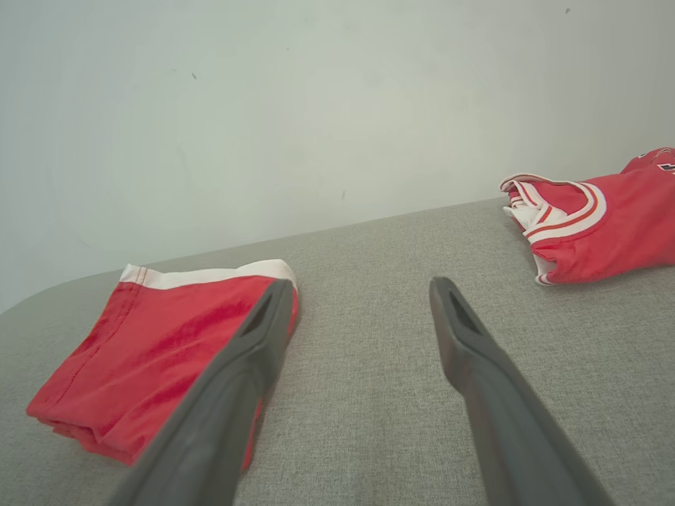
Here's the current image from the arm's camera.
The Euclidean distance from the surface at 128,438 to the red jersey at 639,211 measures 39.1 cm.
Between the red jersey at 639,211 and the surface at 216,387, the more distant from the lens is the red jersey at 639,211.
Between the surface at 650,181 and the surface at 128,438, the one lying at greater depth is the surface at 650,181.
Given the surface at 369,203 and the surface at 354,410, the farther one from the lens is the surface at 369,203.
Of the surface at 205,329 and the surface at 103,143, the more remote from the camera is the surface at 103,143.
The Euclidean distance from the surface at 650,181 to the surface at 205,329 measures 39.6 cm.
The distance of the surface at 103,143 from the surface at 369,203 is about 50.3 cm.
